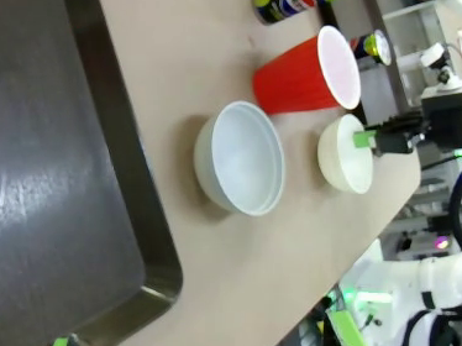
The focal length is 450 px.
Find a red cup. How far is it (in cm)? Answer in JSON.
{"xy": [315, 74], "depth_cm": 44.9}
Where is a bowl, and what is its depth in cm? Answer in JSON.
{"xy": [239, 155], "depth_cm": 47.4}
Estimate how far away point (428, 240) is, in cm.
232.4
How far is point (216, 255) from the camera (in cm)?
45.9
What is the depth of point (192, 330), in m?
0.42
